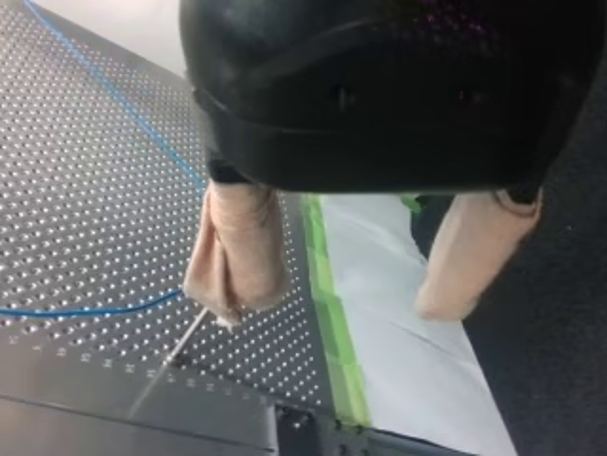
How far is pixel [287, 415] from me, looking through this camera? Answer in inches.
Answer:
About 23.1 in
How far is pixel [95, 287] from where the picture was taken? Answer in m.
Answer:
About 0.582 m
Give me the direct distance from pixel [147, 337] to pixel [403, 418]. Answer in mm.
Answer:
About 329 mm
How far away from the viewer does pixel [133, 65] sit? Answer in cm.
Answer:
About 99.0 cm
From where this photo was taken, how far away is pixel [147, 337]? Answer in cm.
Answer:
About 57.0 cm
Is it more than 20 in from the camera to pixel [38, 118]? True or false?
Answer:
True
